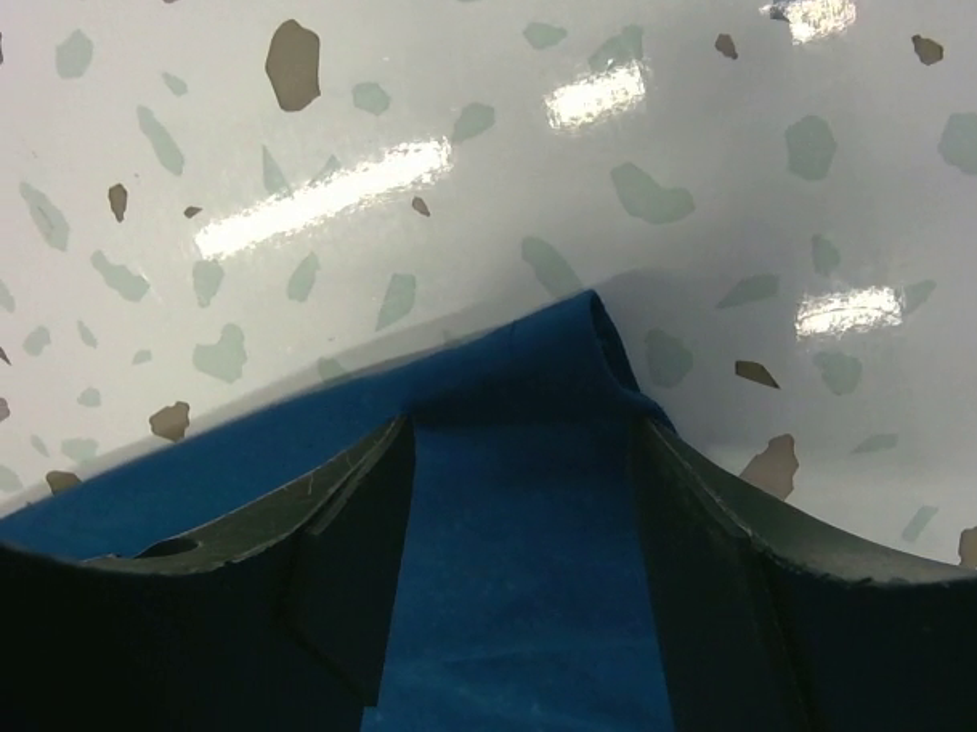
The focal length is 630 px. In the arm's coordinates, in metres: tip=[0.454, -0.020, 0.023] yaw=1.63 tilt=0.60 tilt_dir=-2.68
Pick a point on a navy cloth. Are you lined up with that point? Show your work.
Navy cloth: pixel (522, 620)
Going straight down, the gripper lands at: (528, 420)
Offset right in the picture ≈ -0.003 m
Offset up in the picture ≈ -0.066 m
Picture right, in the arm's axes = (cos(yaw), sin(yaw)) = (cos(1.63), sin(1.63)) = (-0.059, 0.998)
Picture up, in the arm's axes = (-sin(yaw), cos(yaw)) = (-0.998, -0.059)
Move = offset right × picture right + offset up × picture up = -0.003 × (-0.059, 0.998) + (-0.066) × (-0.998, -0.059) = (0.066, 0.001) m
Target = tip + move = (0.454, -0.020) + (0.066, 0.001) = (0.520, -0.019) m
Length of the move = √(0.066² + 0.001²) = 0.066 m
Lined up (within 0.02 m)? 0.066 ≥ 0.02, so no
